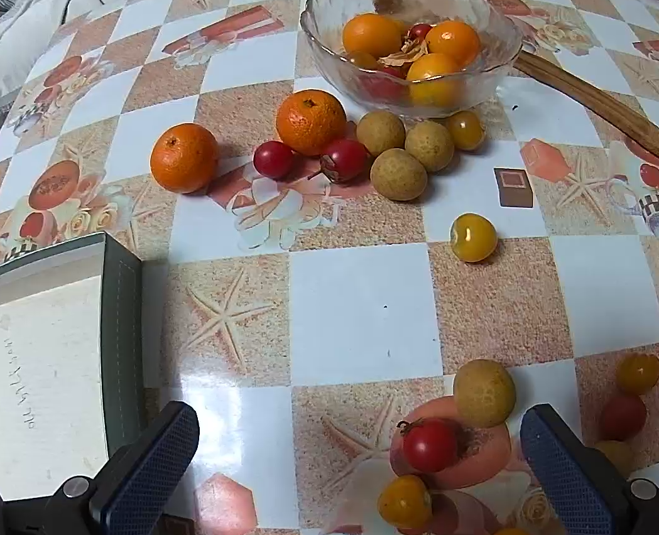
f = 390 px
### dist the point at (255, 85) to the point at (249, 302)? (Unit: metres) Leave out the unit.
0.149

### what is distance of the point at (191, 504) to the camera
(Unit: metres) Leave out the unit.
0.144

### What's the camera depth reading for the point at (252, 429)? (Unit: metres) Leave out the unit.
0.155

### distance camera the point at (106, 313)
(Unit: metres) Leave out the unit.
0.147

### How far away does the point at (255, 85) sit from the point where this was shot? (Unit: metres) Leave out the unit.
0.235

